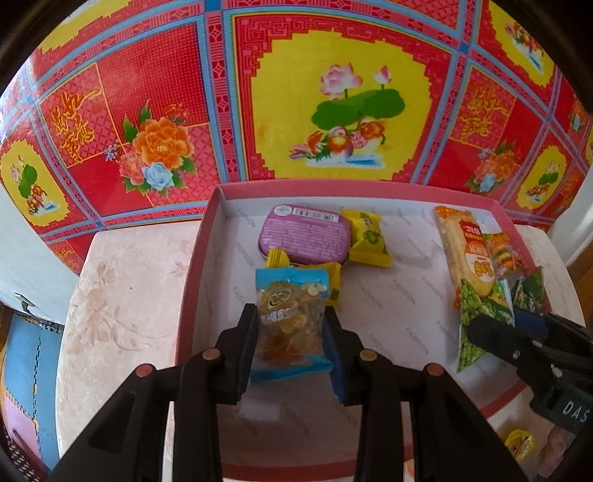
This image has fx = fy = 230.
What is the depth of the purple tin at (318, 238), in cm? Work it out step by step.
Physical span ≈ 5.7 cm
Endpoints: (262, 227), (349, 245)
Span in the image = √((349 − 262)² + (245 − 227)²) = 89 px
Depth = focal length × physical span ÷ span in the image = 230 × 5.7 ÷ 89 = 14.7 cm
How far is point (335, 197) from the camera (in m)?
0.166
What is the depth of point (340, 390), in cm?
7.1
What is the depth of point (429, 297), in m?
0.135
